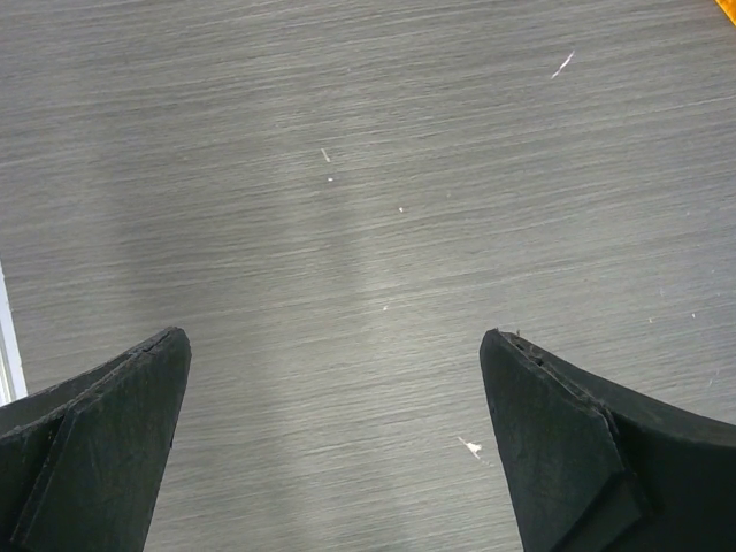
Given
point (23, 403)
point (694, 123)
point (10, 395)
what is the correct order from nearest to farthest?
point (23, 403) < point (10, 395) < point (694, 123)

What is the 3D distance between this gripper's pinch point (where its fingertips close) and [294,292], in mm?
220

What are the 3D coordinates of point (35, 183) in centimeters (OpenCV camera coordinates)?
(-23.8, -6.6, 34.5)

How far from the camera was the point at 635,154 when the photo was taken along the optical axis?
1.237 feet

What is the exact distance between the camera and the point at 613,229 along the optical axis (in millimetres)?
379

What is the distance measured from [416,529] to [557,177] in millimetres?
288

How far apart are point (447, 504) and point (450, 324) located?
0.139 m

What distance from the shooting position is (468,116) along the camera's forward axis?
0.366m

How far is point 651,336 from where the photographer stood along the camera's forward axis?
38.7 centimetres

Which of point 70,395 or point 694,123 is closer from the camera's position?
point 70,395

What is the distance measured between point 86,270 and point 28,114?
0.386ft

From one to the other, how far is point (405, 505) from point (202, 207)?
0.271m

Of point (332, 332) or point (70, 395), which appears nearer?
point (70, 395)

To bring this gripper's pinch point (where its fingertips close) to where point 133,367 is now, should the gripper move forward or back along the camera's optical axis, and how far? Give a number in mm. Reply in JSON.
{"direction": "back", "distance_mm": 42}

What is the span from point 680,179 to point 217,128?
34.7cm

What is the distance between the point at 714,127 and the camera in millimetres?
380

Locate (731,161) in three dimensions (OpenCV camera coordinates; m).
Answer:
(0.276, -0.087, 0.383)

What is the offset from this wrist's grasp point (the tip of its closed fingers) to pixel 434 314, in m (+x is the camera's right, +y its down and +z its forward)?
(0.057, 0.010, 0.224)

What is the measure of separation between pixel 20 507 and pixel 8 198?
35.7 centimetres

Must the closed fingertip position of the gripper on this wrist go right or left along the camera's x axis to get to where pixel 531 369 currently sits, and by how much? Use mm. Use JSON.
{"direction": "right", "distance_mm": 45}

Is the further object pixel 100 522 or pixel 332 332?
pixel 332 332

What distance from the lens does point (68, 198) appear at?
0.347 meters

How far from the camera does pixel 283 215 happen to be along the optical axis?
36.0 centimetres

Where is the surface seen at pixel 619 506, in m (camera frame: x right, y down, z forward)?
(0.039, 0.036, 0.079)

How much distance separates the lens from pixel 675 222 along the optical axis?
15.07 inches

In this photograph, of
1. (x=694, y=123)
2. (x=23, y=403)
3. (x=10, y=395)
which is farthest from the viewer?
(x=694, y=123)

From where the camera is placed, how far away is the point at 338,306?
367 mm
